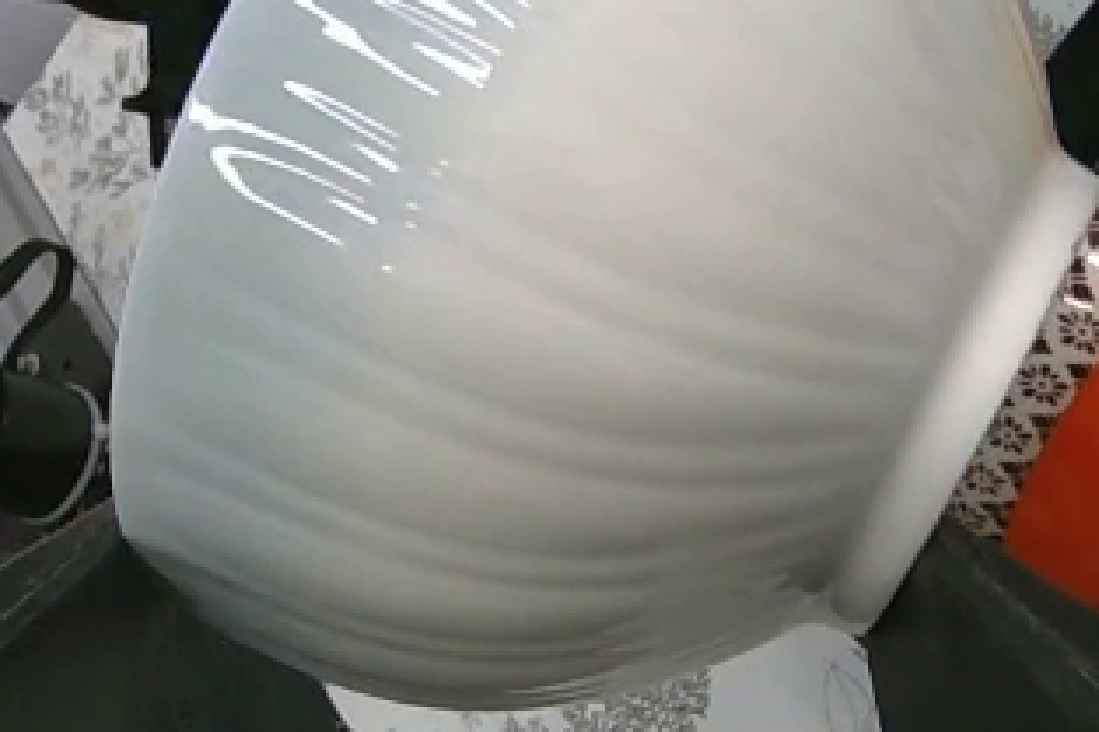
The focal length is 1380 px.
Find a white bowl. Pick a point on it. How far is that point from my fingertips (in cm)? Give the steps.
Where the fingertips would meet: pixel (520, 522), depth ≈ 14.9 cm
White bowl: pixel (621, 204), depth ≈ 10.4 cm
Forward = object depth - fingertip depth = 10.4 - 14.9 = -4.5 cm
Right of the fingertips ≈ 0.8 cm
Down from the fingertips ≈ -3.0 cm
Total distance = sqrt(forward^2 + right^2 + down^2) = sqrt((-4.5)^2 + 0.8^2 + (-3.0)^2) = 5.5 cm
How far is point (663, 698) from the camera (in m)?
0.414
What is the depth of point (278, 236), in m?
0.107
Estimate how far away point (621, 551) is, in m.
0.115
